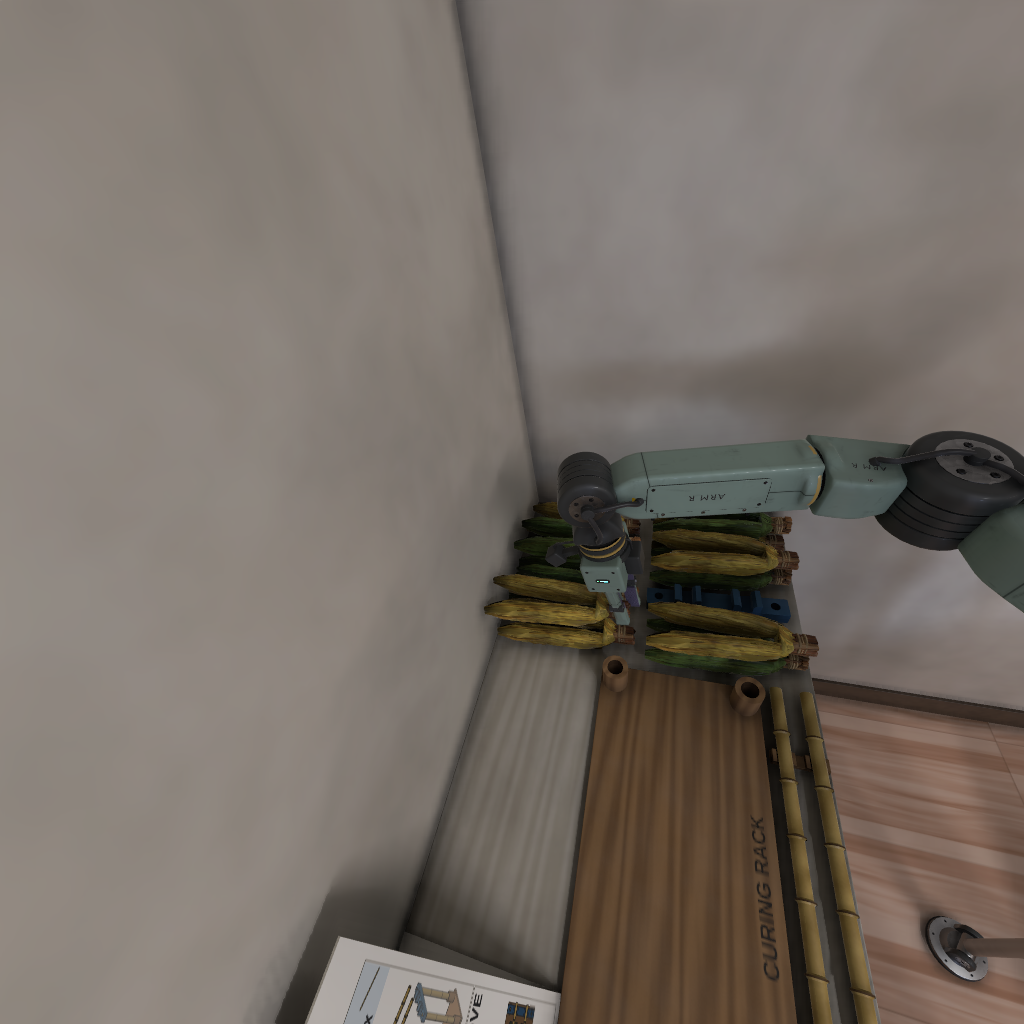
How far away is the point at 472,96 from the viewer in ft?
1.822

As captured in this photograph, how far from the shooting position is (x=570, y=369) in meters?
0.786

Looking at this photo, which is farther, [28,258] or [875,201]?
[875,201]

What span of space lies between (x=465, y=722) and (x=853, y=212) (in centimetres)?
86.7

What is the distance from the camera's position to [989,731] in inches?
46.75

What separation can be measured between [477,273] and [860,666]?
1.365 meters

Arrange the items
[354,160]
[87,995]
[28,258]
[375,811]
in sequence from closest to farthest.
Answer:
1. [28,258]
2. [87,995]
3. [354,160]
4. [375,811]

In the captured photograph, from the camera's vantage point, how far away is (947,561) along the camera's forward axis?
0.872 meters

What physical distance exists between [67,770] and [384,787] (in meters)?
0.327

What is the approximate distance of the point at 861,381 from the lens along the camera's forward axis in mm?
677

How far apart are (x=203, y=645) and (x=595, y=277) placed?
672mm

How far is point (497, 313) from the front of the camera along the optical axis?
696 millimetres

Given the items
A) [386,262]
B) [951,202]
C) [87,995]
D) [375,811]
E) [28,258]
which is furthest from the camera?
[951,202]

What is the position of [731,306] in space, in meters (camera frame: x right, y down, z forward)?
(0.324, -0.303, 0.649)

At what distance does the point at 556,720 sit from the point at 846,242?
76.7 centimetres

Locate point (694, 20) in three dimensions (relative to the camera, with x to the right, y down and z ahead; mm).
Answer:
(193, -520, 466)

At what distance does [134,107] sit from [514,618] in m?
0.656

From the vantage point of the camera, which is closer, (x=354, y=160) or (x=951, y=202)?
(x=354, y=160)

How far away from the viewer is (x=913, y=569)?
2.979 feet

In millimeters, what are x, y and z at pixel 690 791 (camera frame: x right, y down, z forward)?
(235, 368, 580)

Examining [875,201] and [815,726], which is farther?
[815,726]

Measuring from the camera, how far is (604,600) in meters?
0.688

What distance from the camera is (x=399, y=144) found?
0.417m
